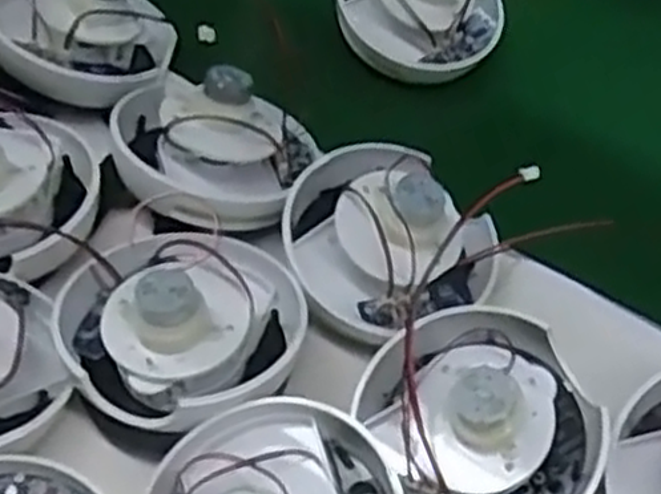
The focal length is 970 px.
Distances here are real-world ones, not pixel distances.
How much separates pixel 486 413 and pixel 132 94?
10.48 inches

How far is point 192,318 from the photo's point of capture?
0.41 meters

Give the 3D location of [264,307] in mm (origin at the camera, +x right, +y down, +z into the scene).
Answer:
(-31, 28, 457)

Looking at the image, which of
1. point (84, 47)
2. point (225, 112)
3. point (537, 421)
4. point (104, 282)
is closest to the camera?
point (537, 421)

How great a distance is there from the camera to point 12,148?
490 millimetres

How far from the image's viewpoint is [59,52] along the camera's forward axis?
1.790ft

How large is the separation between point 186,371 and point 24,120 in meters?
0.18

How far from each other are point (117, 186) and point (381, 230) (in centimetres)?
15.6

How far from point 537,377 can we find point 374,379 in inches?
2.95

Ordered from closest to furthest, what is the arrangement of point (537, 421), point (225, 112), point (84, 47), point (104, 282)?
1. point (537, 421)
2. point (104, 282)
3. point (225, 112)
4. point (84, 47)

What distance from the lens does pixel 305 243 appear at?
47.2 centimetres

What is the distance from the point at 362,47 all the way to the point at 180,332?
26.1 cm

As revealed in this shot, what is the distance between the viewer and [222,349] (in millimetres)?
417

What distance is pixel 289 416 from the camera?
402 millimetres

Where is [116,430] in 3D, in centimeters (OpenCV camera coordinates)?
(-8.9, 7.7, 41.1)

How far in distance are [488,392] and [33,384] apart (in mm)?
199

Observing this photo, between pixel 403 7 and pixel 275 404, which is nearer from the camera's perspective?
pixel 275 404

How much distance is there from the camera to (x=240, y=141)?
0.50 meters

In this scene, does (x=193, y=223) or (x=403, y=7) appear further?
(x=403, y=7)

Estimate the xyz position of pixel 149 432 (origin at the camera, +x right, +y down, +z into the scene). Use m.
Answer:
(-0.074, 0.077, 0.407)

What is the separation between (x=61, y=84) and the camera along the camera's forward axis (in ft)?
1.76

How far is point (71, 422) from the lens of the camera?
1.443 ft

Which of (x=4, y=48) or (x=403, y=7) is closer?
(x=4, y=48)
